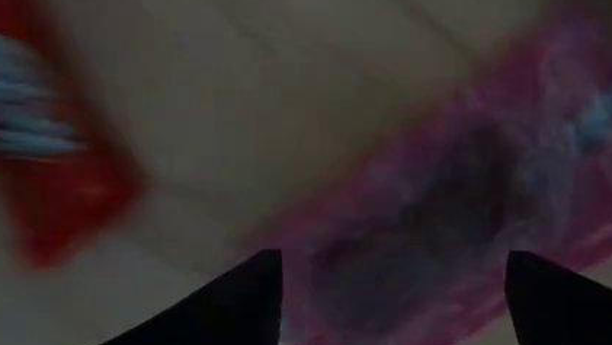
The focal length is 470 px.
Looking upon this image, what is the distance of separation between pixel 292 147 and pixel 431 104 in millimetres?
37

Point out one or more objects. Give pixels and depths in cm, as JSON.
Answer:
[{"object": "red bar", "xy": [12, 112], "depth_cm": 11.9}, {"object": "mauve-purple packet", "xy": [497, 243], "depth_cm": 12.1}]

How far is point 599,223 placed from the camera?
11.3cm

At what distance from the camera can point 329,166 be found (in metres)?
0.124

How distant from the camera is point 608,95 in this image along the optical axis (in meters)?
0.105

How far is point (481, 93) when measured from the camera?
0.111 meters

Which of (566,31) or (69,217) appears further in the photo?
(69,217)

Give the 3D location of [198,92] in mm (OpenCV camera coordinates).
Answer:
(-27, -20, 125)

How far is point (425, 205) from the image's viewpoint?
0.122 m

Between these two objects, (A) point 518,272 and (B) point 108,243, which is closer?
(A) point 518,272

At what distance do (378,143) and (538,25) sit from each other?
0.046 meters

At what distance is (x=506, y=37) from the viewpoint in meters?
0.106

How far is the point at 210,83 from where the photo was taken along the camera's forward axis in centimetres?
12.4

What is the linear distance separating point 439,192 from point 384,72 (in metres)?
0.034

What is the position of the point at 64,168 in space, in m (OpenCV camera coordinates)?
(-0.059, -0.001, 0.123)

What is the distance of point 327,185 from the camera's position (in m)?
0.126

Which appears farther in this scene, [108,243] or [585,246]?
[108,243]

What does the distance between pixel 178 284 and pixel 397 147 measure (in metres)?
0.077
